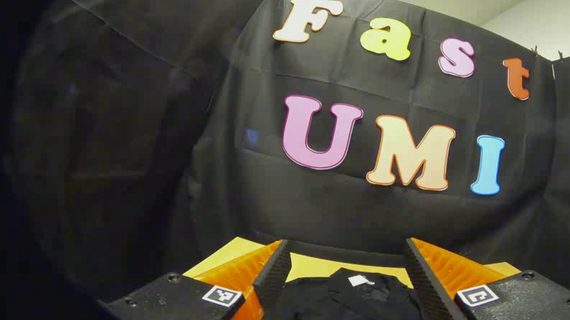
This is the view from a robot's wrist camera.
Work out how far the small white tag at pixel (359, 280) is from the camera's viewpoint. (in cm) Just the number.
Answer:
51.8
What depth does the camera see point (180, 86) at (cm)? Just the number.
Answer:
69.6
Checking: how far is point (510, 205) from my camera right now (cm)? Just the number.
Answer:
58.0
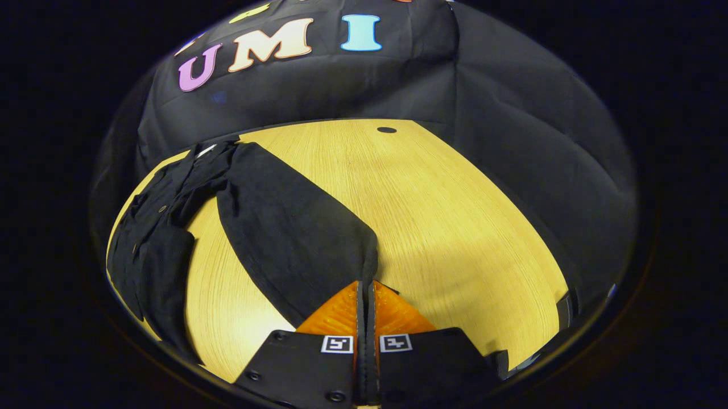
Work out how far the wooden table at pixel (443, 216) is from the camera's viewpoint. (in cm) Just the number.
Answer:
21.2
What depth does the camera see point (288, 315) at (cm)? Just the number.
Answer:
12.2
Checking: how far is point (485, 174) from my camera right now (cm)? Just the number.
Answer:
66.8
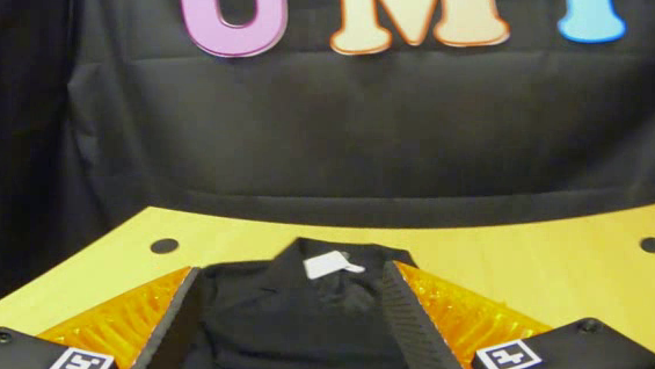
Work out how far point (245, 163) is from the camera's viewpoint. (in cm) Just the number.
Answer:
82.1
What depth does the camera see point (62, 96) at (cm)? Just the number.
Answer:
76.3
Checking: how far is point (231, 53) from my camera right now (cm)? Just the number.
Answer:
73.4
